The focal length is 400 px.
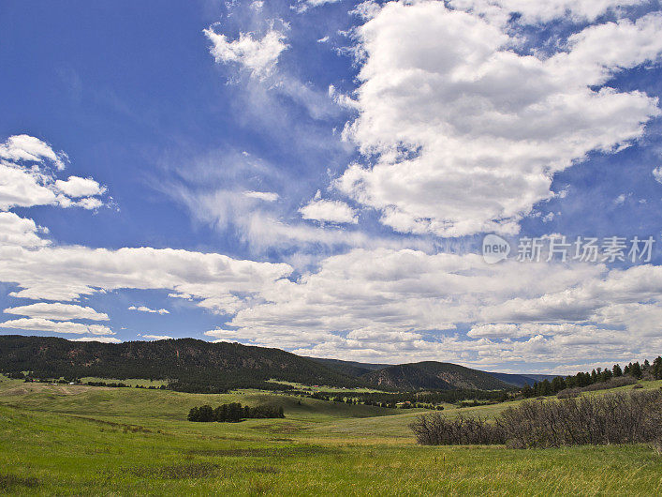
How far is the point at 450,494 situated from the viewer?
1385cm

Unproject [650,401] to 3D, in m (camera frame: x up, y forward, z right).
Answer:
(-18.15, 48.65, 37.57)

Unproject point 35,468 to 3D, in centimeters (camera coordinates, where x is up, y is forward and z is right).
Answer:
(-1230, 2163, -1655)

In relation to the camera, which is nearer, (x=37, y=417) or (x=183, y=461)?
(x=183, y=461)

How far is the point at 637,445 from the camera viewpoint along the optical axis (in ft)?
110

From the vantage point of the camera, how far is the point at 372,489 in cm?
1561

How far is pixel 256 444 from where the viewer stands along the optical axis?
180ft

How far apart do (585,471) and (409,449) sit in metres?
30.2

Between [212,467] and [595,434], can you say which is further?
[595,434]

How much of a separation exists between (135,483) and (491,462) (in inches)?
836

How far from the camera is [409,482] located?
56.6 ft

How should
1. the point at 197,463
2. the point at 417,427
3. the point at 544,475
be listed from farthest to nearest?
the point at 417,427 > the point at 197,463 > the point at 544,475

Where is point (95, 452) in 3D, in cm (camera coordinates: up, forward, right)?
(-1604, 3061, -1857)

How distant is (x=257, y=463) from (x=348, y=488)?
15.5 metres

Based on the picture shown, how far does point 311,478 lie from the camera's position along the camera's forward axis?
1952 cm

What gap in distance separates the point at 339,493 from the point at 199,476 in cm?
1010

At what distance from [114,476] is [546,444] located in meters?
42.9

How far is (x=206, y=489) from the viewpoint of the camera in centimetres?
1680

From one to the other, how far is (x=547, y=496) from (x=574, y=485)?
2601 mm

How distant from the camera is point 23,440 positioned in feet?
98.4

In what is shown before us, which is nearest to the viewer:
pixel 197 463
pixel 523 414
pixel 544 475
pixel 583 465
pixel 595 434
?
pixel 544 475

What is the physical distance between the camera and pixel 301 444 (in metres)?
53.3

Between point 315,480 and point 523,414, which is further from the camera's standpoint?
point 523,414
